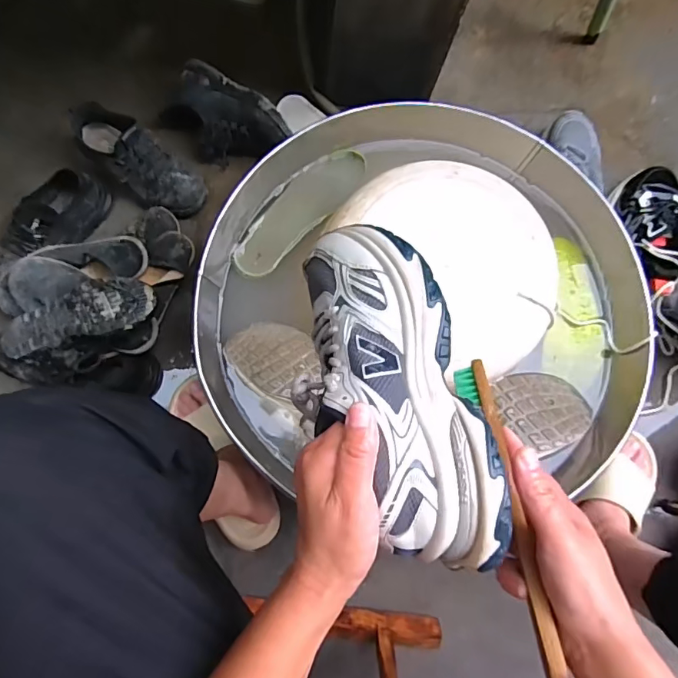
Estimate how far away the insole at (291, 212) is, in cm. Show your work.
Edge pixels: (236, 268), (358, 151)
Real span parallel to the image plane ≈ 25.7 cm
Apparent span = √((358 - 236)² + (268 - 151)²) = 169 px
Focal length ≈ 470 px
Depth = focal length · real span / apparent span = 470 · 25.7 / 169 = 71.5 cm
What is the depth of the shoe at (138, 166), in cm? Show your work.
Edge pixels: (76, 106), (198, 212)
Real span parallel to the image plane ≈ 28.1 cm
Apparent span = √((198 - 76)² + (212 - 106)²) = 162 px
Depth = focal length · real span / apparent span = 470 · 28.1 / 162 = 81.5 cm
